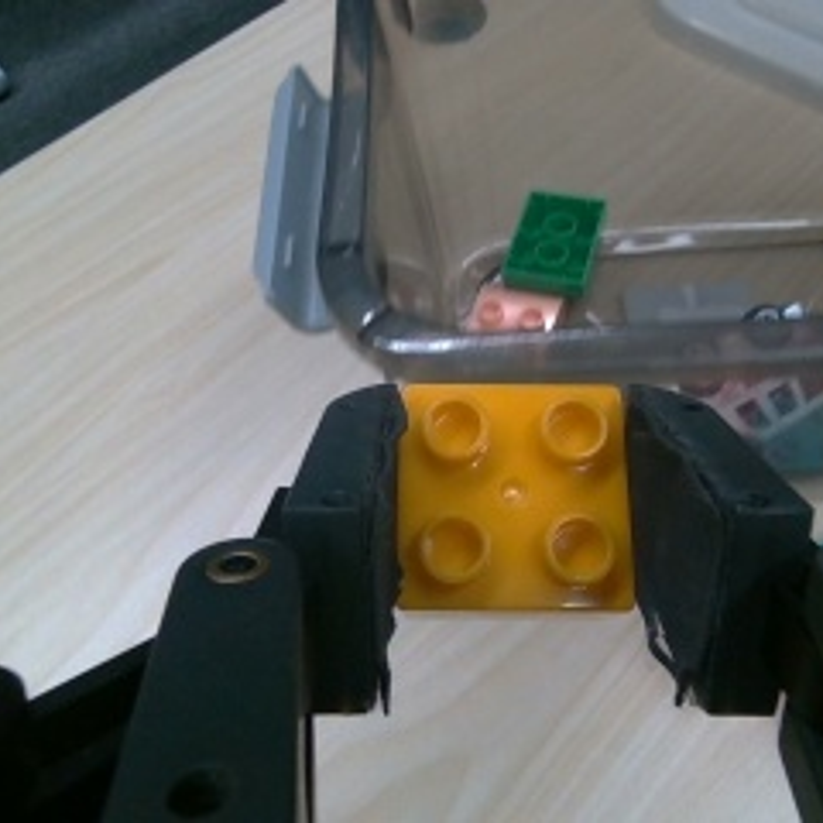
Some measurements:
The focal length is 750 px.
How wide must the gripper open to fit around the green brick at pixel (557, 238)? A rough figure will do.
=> ~32 mm.
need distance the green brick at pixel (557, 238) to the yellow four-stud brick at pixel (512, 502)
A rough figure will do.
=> ~206 mm.
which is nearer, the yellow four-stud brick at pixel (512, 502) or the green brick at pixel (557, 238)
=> The yellow four-stud brick.
